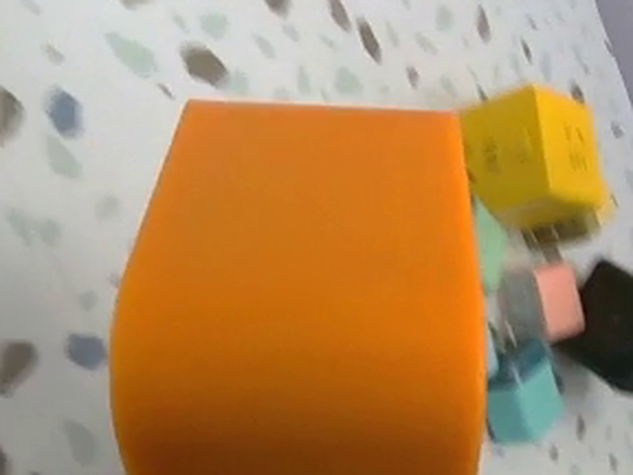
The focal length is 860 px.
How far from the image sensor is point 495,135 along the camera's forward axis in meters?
0.444

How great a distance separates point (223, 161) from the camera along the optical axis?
0.093 metres

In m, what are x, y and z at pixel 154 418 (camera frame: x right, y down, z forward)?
(-0.014, 0.015, 0.072)

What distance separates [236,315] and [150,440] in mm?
13

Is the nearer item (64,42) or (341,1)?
(64,42)

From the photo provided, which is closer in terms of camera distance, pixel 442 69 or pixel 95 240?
pixel 95 240

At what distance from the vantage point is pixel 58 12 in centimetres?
32.1

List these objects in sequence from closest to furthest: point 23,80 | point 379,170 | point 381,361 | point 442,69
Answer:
point 381,361, point 379,170, point 23,80, point 442,69

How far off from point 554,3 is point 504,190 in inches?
9.29

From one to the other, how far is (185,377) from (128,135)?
268 millimetres

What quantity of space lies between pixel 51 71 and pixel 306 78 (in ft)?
0.427

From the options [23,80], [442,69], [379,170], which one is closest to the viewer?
[379,170]

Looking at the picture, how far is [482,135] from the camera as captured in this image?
450 millimetres

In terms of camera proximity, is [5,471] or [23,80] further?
[23,80]

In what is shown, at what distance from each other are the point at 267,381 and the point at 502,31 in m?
0.513

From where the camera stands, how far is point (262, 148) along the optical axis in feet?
0.315

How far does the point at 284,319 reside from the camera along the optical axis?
72 millimetres

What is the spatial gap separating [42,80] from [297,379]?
0.263 metres

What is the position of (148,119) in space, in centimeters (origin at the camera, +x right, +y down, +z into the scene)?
(-6.3, -4.3, 33.6)

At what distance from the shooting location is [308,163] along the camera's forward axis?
0.093 m

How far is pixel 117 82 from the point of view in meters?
0.331

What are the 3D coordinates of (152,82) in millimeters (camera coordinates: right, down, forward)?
(-62, -58, 343)

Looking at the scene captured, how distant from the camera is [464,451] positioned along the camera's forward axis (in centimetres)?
7.5
